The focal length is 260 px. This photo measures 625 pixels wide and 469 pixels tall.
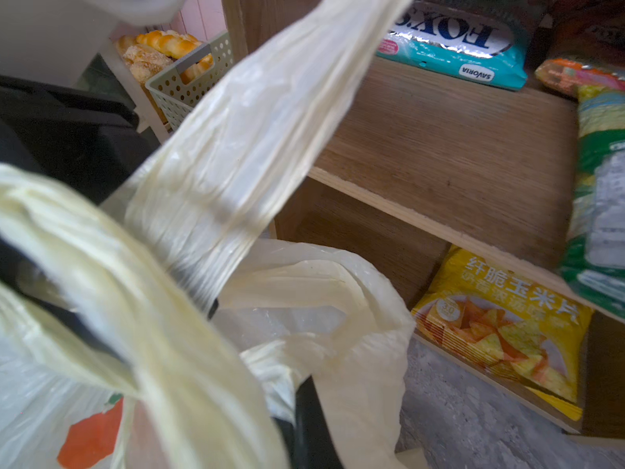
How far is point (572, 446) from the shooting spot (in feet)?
0.81

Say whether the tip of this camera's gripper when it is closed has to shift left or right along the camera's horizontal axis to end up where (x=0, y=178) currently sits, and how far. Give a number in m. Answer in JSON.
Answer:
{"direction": "left", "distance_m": 0.051}

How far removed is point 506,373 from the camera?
0.768 ft

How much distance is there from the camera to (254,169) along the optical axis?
6.3 centimetres

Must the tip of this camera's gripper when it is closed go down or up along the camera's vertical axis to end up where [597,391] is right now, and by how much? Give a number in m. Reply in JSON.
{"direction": "down", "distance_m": 0.072}

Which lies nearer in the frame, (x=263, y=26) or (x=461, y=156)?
(x=263, y=26)

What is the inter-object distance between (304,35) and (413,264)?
0.28 meters

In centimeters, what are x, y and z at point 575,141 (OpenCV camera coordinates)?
(16.6, -5.5, 18.0)

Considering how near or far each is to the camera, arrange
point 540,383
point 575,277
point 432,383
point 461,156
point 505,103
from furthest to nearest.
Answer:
point 432,383 > point 540,383 > point 505,103 > point 461,156 > point 575,277

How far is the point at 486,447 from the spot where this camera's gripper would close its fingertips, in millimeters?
250

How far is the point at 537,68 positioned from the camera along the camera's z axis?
0.624 ft

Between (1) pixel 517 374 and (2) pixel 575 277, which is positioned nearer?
(2) pixel 575 277

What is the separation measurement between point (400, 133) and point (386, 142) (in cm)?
1.4

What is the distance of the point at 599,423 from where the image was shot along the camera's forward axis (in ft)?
0.75

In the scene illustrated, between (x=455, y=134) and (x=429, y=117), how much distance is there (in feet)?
0.07

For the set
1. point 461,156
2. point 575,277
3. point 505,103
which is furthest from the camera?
point 505,103

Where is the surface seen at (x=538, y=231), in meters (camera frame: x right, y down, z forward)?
(0.117, -0.001, 0.147)

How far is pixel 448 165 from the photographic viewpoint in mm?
171

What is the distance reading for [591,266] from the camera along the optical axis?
115mm

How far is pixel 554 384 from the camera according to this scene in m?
0.23

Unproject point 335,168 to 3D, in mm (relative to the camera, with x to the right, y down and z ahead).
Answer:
(14, -40, 169)

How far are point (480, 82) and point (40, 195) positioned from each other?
264mm

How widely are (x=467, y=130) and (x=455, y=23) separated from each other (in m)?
0.09

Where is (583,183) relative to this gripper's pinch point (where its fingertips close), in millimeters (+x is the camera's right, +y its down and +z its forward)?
(143, -72, 46)

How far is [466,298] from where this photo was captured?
26.6cm

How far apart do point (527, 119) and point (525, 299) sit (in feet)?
0.51

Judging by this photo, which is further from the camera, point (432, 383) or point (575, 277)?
point (432, 383)
